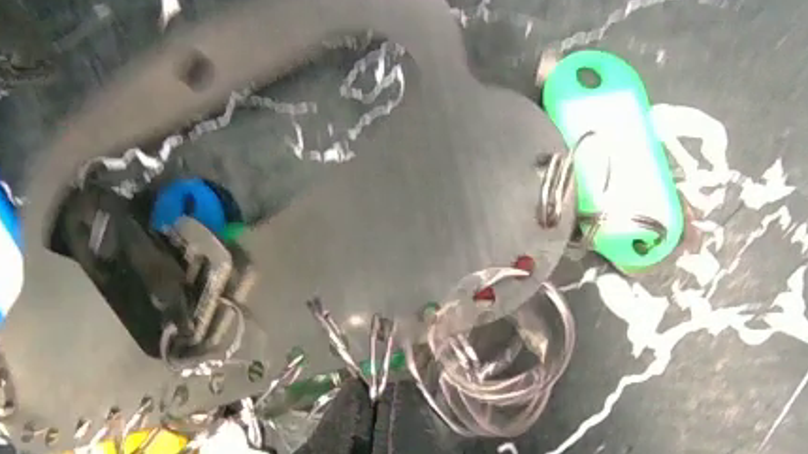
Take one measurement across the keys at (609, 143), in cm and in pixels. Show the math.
Actual size ~ 4.8 cm
Opposite edges: (581, 51), (647, 265)
Apparent size = sqrt((647 - 581)**2 + (265 - 51)**2) = 224 px
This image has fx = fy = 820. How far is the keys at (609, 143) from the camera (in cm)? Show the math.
Depth = focal length * actual size / apparent size = 820 * 4.8 / 224 = 17.6 cm
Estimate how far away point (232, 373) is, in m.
0.162
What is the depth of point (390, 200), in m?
0.151
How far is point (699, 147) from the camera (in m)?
0.177
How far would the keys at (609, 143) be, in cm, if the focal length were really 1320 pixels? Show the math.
Depth = focal length * actual size / apparent size = 1320 * 4.8 / 224 = 28.3 cm
